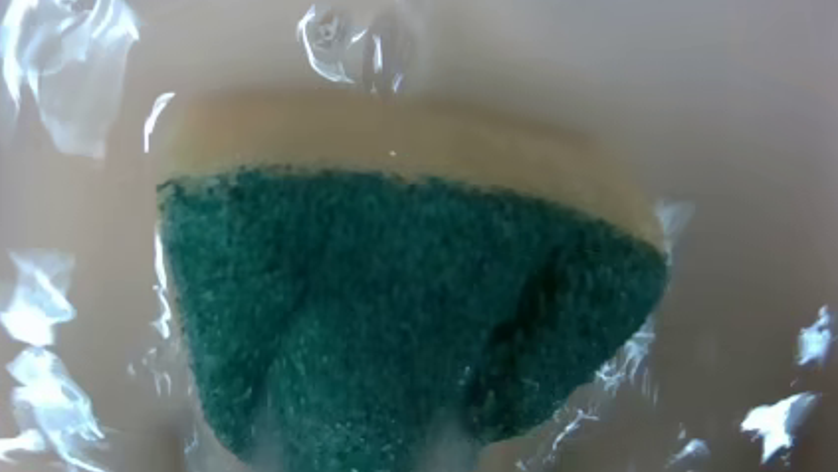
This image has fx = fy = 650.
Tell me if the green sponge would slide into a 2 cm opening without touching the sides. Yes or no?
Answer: no
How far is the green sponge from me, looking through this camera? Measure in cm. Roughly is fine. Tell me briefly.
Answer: 9 cm, roughly.
